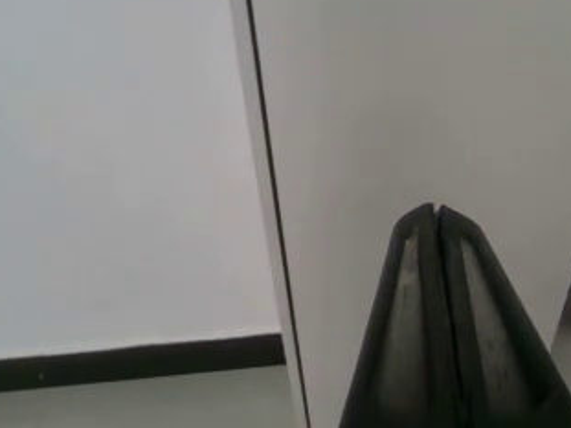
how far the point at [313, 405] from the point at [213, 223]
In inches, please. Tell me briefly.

From the point at [313, 405] to the point at [213, 223] it is 12.0 inches.

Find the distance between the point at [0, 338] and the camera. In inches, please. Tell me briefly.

The point at [0, 338] is at a depth of 35.6 inches.

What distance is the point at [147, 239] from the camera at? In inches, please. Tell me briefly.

The point at [147, 239] appears at a camera distance of 31.4 inches.

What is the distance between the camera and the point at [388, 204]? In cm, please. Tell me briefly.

The range from the camera to the point at [388, 204] is 41.0 centimetres.

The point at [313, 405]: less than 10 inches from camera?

no

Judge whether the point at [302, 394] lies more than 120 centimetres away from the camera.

no

